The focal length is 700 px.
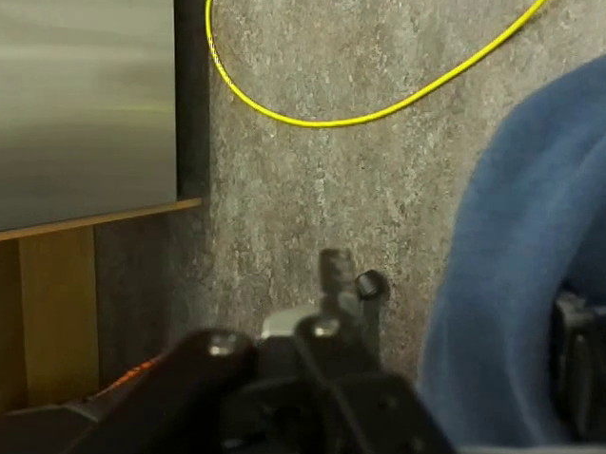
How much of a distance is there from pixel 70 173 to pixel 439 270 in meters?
0.716

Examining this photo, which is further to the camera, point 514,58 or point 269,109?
point 269,109

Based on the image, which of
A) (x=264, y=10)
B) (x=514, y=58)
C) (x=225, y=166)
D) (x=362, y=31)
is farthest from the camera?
(x=225, y=166)

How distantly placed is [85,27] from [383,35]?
568mm

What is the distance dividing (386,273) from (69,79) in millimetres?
696

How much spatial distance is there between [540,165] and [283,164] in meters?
1.235

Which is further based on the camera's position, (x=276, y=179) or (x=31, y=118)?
(x=276, y=179)

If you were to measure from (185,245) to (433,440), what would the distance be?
1.562 m

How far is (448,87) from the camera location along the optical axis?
1.142 metres

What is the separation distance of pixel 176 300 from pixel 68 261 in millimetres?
325

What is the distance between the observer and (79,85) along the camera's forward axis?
1.323 m

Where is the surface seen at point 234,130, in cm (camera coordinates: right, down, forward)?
(-14.6, -20.6, 147.7)

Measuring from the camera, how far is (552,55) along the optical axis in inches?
40.28

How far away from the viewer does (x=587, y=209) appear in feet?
0.513

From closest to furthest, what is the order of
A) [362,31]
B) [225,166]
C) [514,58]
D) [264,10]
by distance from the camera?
[514,58]
[362,31]
[264,10]
[225,166]

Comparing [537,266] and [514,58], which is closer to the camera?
[537,266]

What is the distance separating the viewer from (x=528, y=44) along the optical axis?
104.3 cm

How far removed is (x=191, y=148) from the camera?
156.8cm

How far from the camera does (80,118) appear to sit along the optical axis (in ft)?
4.385

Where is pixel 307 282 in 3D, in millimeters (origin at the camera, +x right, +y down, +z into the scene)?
(9, 110, 1392)

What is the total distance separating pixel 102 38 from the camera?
4.409ft

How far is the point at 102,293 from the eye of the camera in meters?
1.887

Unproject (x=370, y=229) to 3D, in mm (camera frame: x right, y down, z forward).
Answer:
(123, 4, 1278)
